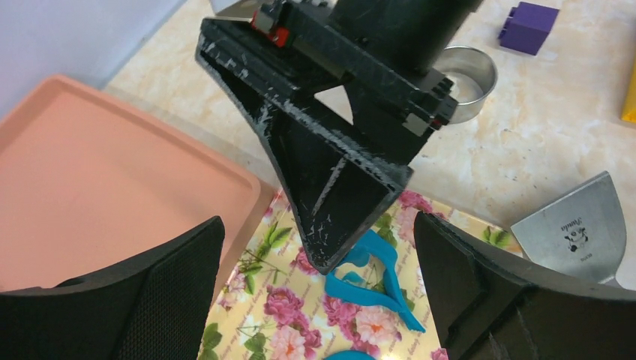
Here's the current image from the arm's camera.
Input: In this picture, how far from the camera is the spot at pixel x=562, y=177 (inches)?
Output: The camera is 11.4 inches from the spot at pixel x=562, y=177.
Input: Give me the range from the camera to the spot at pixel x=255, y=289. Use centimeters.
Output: I'd say 29.1 centimeters.
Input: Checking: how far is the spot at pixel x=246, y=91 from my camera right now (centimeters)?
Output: 13.6 centimeters, roughly.
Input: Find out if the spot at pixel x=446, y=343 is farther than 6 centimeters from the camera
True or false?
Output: true
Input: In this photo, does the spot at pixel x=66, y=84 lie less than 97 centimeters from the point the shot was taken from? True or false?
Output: true
